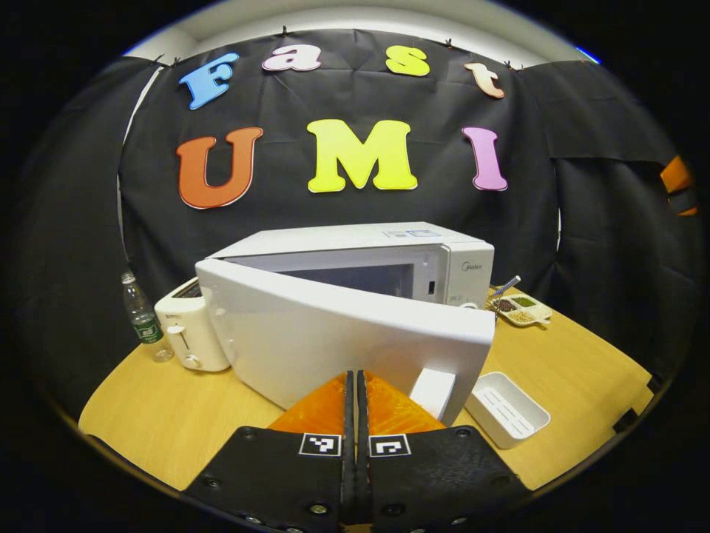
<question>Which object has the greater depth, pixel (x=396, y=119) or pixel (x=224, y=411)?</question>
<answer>pixel (x=396, y=119)</answer>
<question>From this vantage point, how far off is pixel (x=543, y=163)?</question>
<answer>64.6 centimeters</answer>
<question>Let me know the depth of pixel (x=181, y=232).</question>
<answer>61.0 centimeters</answer>
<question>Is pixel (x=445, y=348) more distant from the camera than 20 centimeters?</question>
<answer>no</answer>
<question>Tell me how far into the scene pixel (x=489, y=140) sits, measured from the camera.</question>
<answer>66.8 centimeters</answer>
